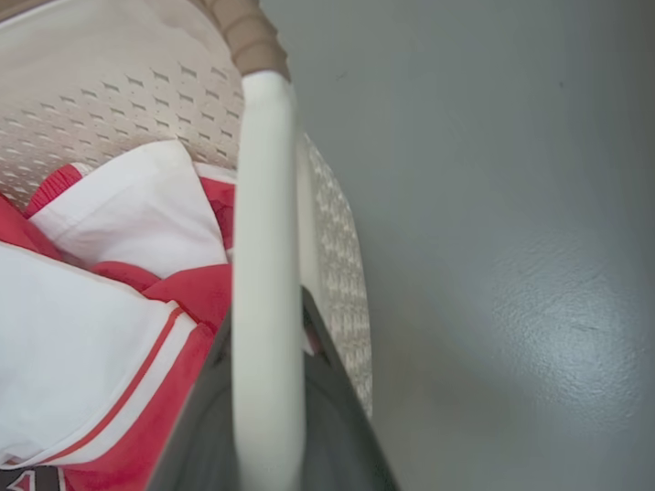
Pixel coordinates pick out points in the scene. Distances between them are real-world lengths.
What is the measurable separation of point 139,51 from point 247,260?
112 mm

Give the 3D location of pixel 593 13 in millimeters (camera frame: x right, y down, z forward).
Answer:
(110, -97, 205)

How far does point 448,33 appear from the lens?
0.223 metres

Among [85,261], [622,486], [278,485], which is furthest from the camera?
[85,261]

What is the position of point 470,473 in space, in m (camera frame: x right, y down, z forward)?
(0.060, 0.096, 0.196)

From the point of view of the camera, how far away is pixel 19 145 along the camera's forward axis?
200 mm

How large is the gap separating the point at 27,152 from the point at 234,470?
213 millimetres

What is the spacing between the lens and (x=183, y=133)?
19.6 centimetres

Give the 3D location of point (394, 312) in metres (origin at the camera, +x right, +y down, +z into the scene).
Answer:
(0.031, 0.031, 0.212)

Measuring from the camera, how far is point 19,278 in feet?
0.627

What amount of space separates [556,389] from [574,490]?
0.039m

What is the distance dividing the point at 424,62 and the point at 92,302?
191mm

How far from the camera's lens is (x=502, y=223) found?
0.670 ft

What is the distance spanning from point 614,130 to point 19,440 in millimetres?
295

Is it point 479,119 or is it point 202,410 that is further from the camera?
point 479,119

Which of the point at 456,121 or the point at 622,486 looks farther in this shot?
the point at 456,121

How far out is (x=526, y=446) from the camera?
7.55 inches

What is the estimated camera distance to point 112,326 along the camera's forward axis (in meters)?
0.188

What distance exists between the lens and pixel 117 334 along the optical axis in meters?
0.187

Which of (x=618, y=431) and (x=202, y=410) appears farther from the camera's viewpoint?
(x=618, y=431)

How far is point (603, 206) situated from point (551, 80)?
0.057 m

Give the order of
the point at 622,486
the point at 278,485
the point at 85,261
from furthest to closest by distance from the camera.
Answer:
the point at 85,261 > the point at 622,486 > the point at 278,485

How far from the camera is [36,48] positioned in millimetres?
140
